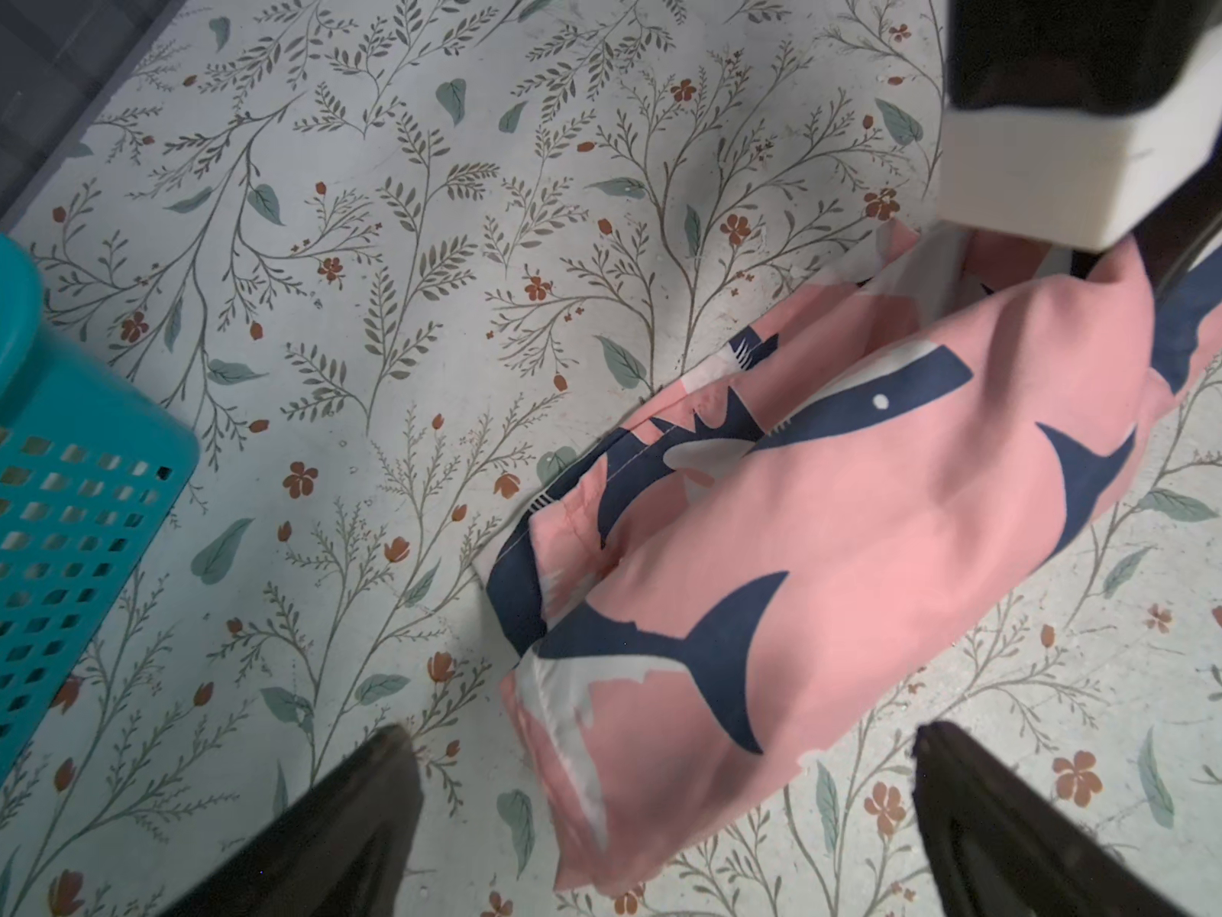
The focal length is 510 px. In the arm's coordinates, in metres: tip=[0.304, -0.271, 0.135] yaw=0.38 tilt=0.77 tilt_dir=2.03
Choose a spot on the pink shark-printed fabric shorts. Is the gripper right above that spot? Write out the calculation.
Pink shark-printed fabric shorts: pixel (806, 517)
Where the gripper would land: (674, 709)
Gap right in the image ≈ 0.035 m
Gap up in the image ≈ 0.045 m
Image right, in the arm's axes = (cos(yaw), sin(yaw)) = (cos(0.38), sin(0.38)) = (0.929, 0.371)
Image up, in the arm's axes = (-sin(yaw), cos(yaw)) = (-0.371, 0.929)
Move = gap right * image right + gap up * image up = 0.035 * (0.929, 0.371) + 0.045 * (-0.371, 0.929) = (0.016, 0.055) m
Target = tip + move = (0.304, -0.271) + (0.016, 0.055) = (0.320, -0.216) m
Length of the move = sqrt(0.016^2 + 0.055^2) = 0.057 m
Lined up (within 0.02 m)? 0.057 >= 0.02, so no
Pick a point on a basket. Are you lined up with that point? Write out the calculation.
Basket: pixel (63, 463)
Where the gripper would land: (674, 709)
Gap right in the image ≈ -0.222 m
Gap up in the image ≈ 0.073 m
Image right, in the arm's axes = (cos(yaw), sin(yaw)) = (cos(0.38), sin(0.38)) = (0.929, 0.371)
Image up, in the arm's axes = (-sin(yaw), cos(yaw)) = (-0.371, 0.929)
Move = gap right * image right + gap up * image up = -0.222 * (0.929, 0.371) + 0.073 * (-0.371, 0.929) = (-0.233, -0.015) m
Target = tip + move = (0.304, -0.271) + (-0.233, -0.015) = (0.071, -0.286) m
Length of the move = sqrt((-0.233)^2 + (-0.015)^2) = 0.233 m
Lined up (within 0.02 m)? 0.233 >= 0.02, so no
